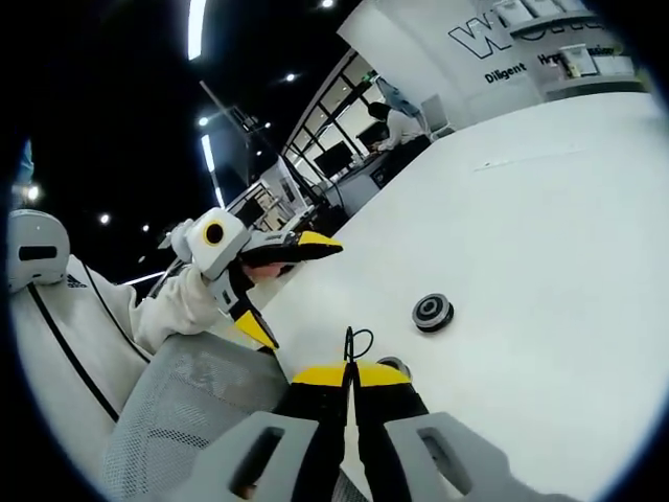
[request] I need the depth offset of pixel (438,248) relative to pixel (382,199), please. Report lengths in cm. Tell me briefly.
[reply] Estimated -41.8 centimetres.
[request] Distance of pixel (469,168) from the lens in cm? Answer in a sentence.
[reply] I'd estimate 45.6 centimetres.
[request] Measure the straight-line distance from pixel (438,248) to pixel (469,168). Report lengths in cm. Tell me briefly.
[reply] approx 30.1 centimetres
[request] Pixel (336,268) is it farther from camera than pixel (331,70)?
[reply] no
